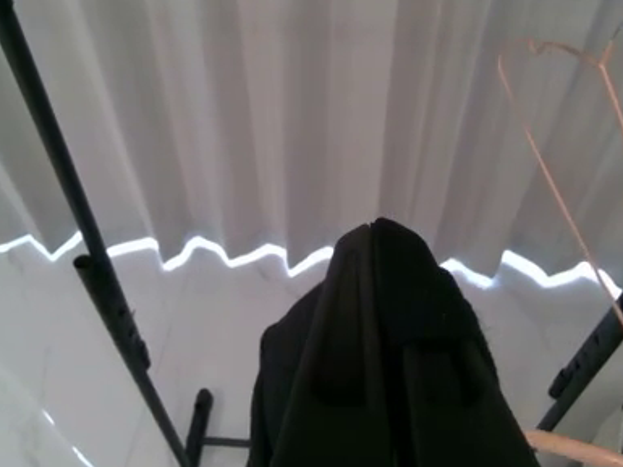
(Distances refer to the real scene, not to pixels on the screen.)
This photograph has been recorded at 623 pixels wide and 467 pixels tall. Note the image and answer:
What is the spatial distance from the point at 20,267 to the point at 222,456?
2.765 ft

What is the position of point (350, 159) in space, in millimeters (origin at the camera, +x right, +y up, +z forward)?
(92, 175, 1257)

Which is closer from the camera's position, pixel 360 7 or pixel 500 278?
pixel 360 7

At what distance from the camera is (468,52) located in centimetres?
102.4

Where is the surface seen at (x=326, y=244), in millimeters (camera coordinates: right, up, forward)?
(43, -34, 1541)

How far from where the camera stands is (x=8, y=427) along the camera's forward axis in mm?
1263

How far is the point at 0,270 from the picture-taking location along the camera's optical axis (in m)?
1.561

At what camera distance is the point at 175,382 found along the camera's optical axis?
135.7 centimetres

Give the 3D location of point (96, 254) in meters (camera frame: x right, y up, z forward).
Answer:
(-0.269, -0.027, 0.669)

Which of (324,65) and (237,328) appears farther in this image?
(237,328)

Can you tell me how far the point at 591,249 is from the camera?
1526 millimetres

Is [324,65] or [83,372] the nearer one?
[324,65]

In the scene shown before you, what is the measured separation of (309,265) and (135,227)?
20.76 inches

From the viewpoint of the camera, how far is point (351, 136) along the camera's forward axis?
1.200 meters

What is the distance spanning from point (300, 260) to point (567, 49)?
0.905 meters

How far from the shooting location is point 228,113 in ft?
3.881

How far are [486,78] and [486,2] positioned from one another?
17.1 cm

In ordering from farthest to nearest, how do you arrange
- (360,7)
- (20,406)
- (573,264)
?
(573,264) → (20,406) → (360,7)

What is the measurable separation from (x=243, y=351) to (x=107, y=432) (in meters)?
0.382

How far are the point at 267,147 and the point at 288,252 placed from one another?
0.420m

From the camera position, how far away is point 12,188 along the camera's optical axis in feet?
4.645

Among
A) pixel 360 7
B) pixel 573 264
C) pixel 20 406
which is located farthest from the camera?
pixel 573 264

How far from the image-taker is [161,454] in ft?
4.018
